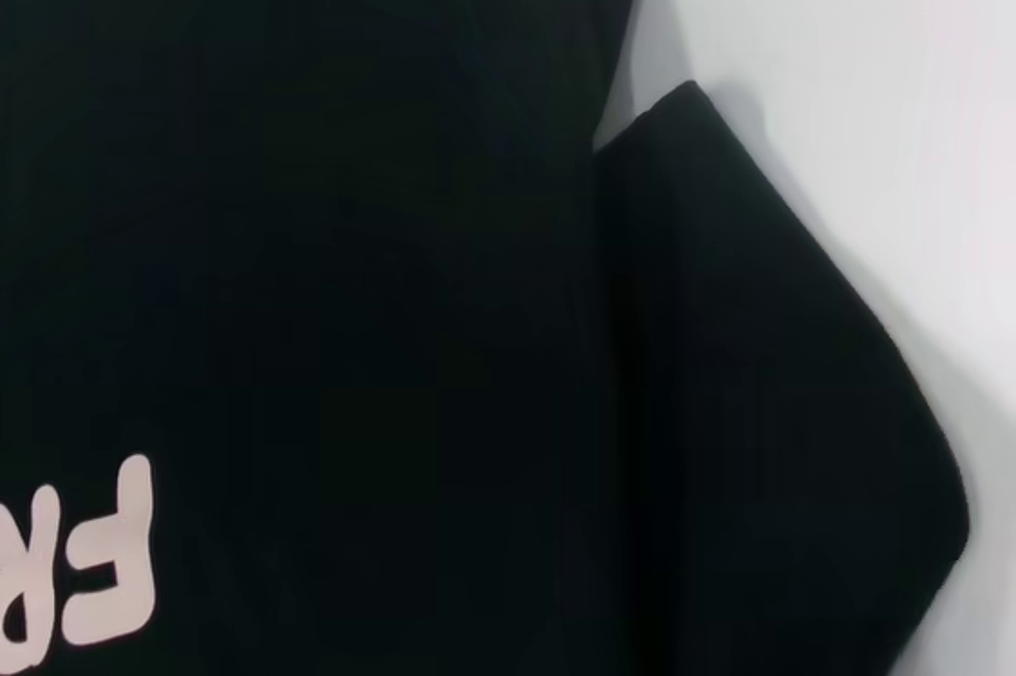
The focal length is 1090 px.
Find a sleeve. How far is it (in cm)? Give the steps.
Location: (762, 422)
Endpoints: (621, 392), (909, 369)
Apparent span = sqrt((909 - 621)^2 + (392 - 369)^2) = 289 px
True span ≈ 5.9 cm
Depth = focal length * true span / apparent span = 1090 * 5.9 / 289 = 22.3 cm
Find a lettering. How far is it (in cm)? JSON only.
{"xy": [38, 577], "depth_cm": 31.6}
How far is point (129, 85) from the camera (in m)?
0.38
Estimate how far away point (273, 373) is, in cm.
29.6
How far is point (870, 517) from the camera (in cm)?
20.7
